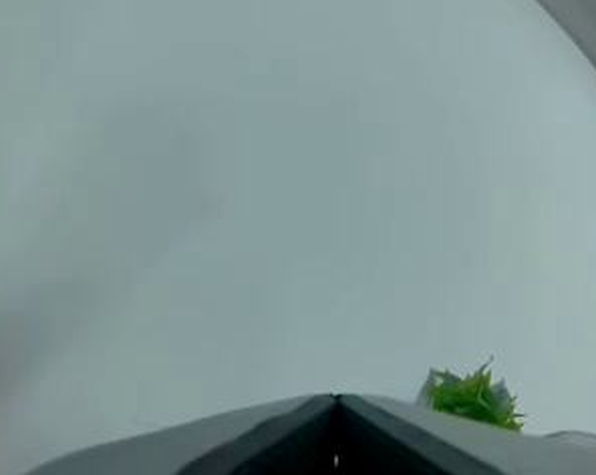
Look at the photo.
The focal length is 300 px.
The photo places point (218, 97) at a depth of 44.2 cm.
Of point (319, 89) and point (538, 385), the lower depth value goes to point (319, 89).
The camera is separated from point (228, 91) by 44.7 cm.
Given point (93, 202) and point (512, 89), the farther one from the lens is point (512, 89).
